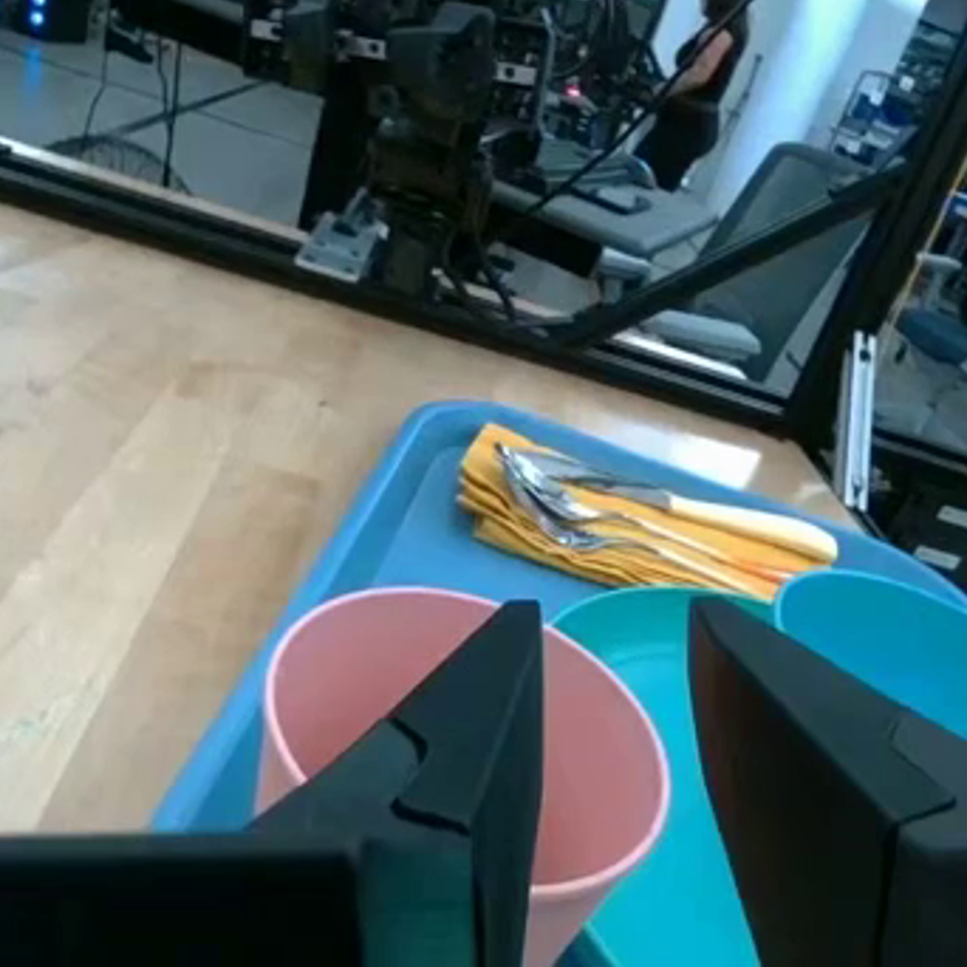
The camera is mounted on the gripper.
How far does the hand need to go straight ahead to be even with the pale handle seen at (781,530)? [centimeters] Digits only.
38
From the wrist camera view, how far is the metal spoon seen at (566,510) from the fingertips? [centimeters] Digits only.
37
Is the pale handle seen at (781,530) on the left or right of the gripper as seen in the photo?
right
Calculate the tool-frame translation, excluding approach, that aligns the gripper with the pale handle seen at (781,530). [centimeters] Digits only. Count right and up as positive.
14, -15
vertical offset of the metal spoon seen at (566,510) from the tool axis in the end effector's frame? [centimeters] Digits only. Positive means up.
-13
